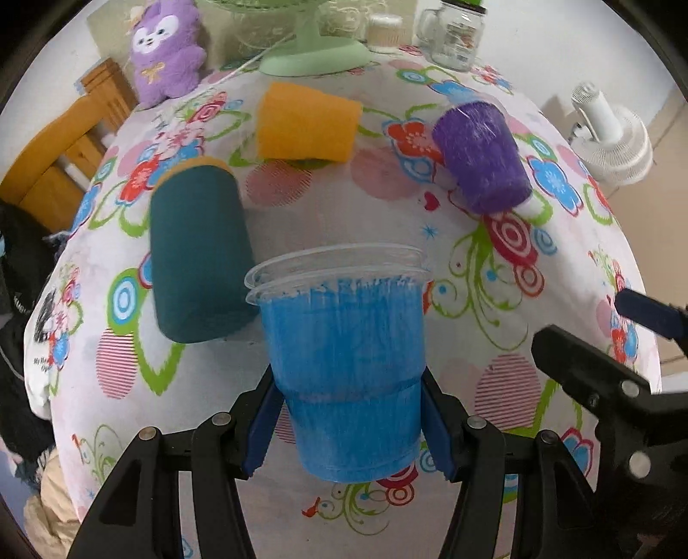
Before I do anything, I need to know how wide the blue plastic cup @ (342, 309) is. Answer in a sentence. That'd be about 2.2 inches.
Taking depth into account, what's the distance between the blue plastic cup @ (342, 309) and the purple cup @ (471, 134)? Answer in a sentence. The distance is about 6.3 inches.
